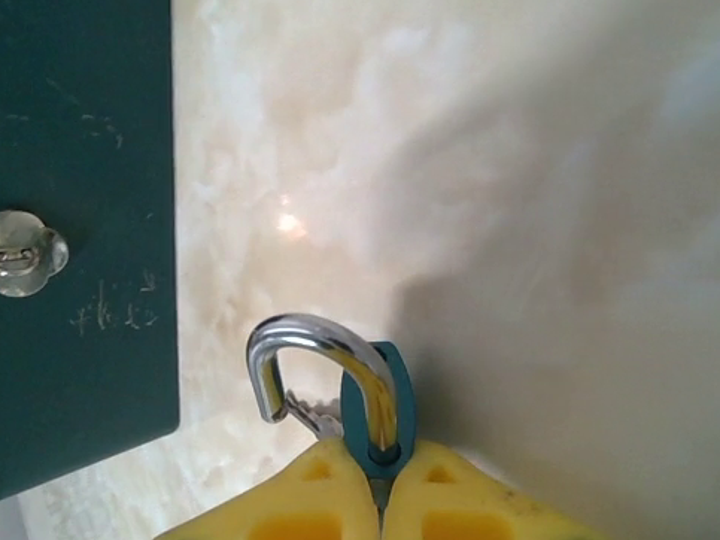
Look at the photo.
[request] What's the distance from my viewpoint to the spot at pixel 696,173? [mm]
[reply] 62 mm
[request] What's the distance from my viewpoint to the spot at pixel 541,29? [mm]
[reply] 73 mm
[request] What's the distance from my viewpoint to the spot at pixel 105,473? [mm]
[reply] 316 mm
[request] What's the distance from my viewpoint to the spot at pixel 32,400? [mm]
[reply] 164 mm
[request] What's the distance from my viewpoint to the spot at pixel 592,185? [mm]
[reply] 72 mm
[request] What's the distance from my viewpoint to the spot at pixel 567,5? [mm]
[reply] 70 mm
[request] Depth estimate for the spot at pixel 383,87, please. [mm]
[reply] 97 mm
